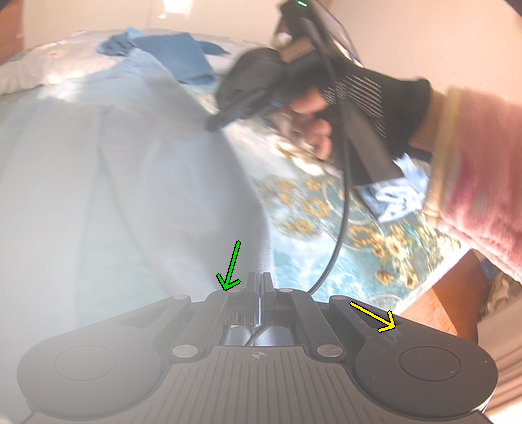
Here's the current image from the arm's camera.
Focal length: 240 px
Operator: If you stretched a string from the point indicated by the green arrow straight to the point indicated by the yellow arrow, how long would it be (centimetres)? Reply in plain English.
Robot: Estimated: 15.5cm.
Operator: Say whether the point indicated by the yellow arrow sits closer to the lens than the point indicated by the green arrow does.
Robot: Yep
